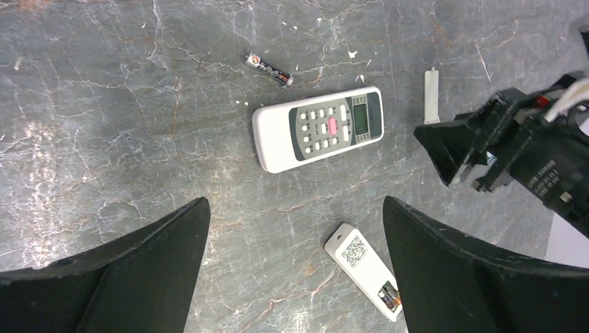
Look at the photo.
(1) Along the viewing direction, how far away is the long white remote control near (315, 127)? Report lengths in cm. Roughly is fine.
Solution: 26 cm.
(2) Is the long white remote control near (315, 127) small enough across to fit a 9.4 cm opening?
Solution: Yes.
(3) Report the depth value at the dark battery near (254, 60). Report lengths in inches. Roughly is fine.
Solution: 9 in.
